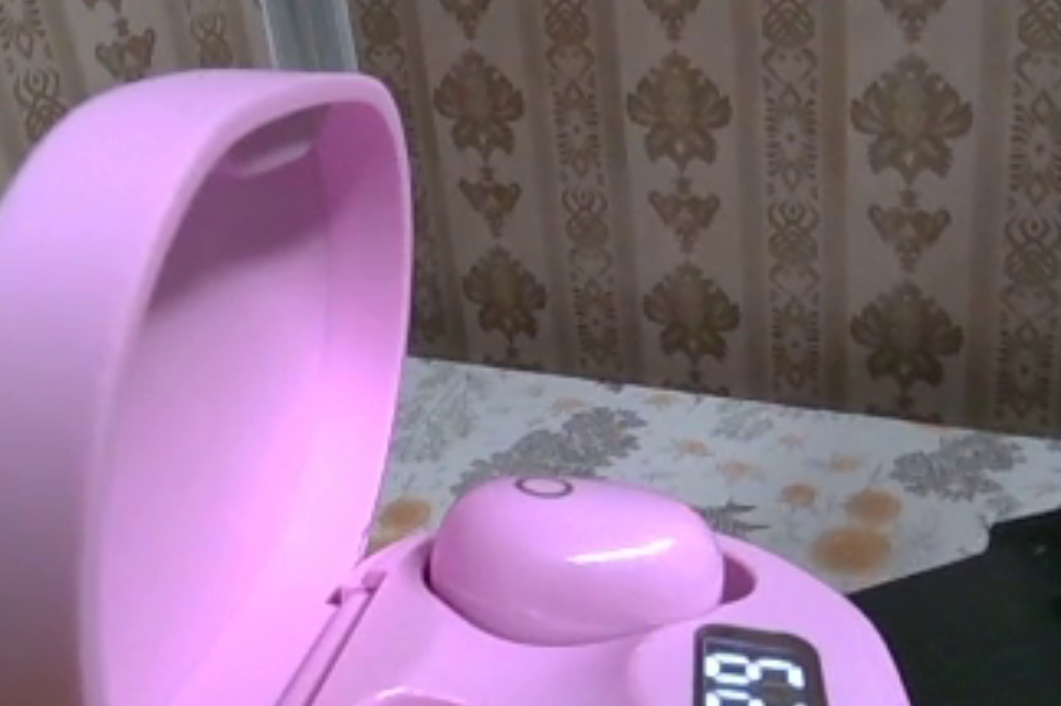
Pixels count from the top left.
**Question:** Imagine a barrier running down the left edge of the frame. Which would be nearer to it sideways, the display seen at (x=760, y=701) or the pink earbud seen at (x=533, y=559)?
a) the display
b) the pink earbud
**Answer:** b

**Question:** If you scanned the image starting at its right edge, which would you reach last, the pink earbud seen at (x=533, y=559) or the display?
a) the pink earbud
b) the display
**Answer:** a

